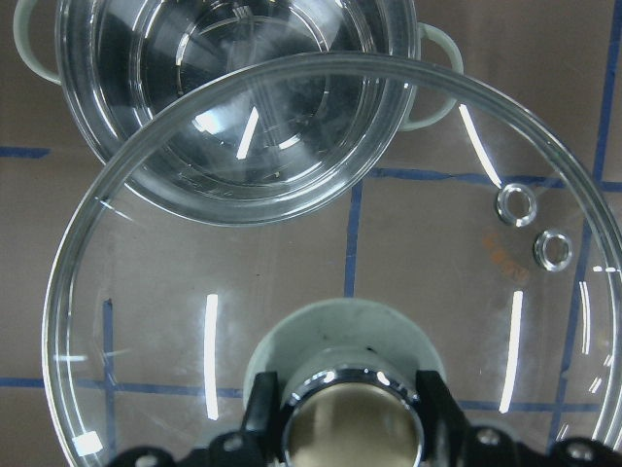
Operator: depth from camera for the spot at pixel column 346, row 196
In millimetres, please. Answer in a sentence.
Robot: The camera sees the spot at pixel column 346, row 196 at a depth of 448 mm.
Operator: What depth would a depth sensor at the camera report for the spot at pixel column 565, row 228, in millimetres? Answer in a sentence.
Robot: In camera coordinates, the spot at pixel column 565, row 228 has a depth of 454 mm.
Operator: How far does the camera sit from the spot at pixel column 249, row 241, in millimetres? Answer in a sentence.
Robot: By my estimate, the spot at pixel column 249, row 241 is 454 mm from the camera.
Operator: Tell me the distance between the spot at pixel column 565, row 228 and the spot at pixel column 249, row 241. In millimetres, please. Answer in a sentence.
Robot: Measured in 3D, the distance from the spot at pixel column 565, row 228 to the spot at pixel column 249, row 241 is 318 mm.
